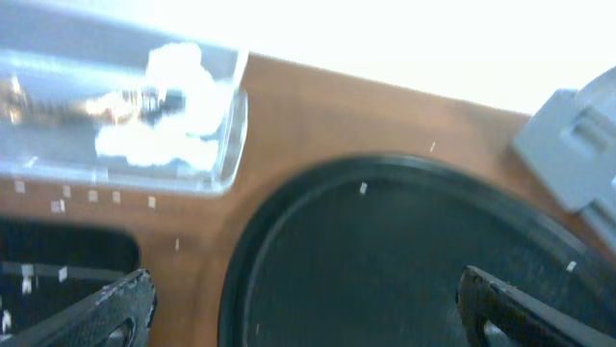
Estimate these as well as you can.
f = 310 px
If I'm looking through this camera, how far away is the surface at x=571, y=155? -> 41.2 centimetres
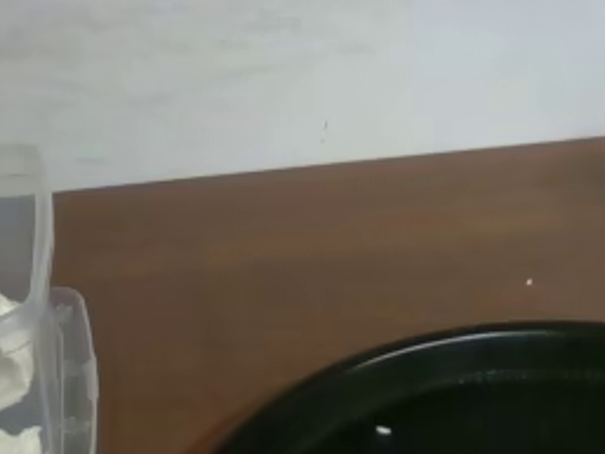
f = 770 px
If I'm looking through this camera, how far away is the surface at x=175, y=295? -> 47.0 centimetres
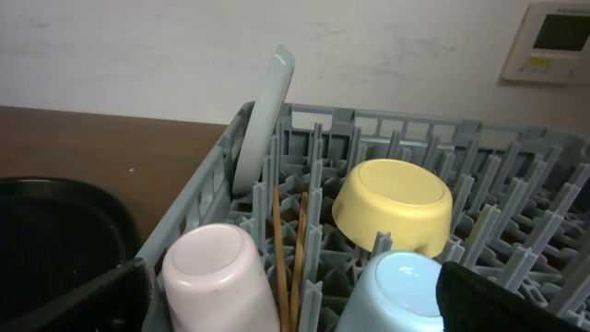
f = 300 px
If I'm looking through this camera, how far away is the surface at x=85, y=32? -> 56.6 centimetres
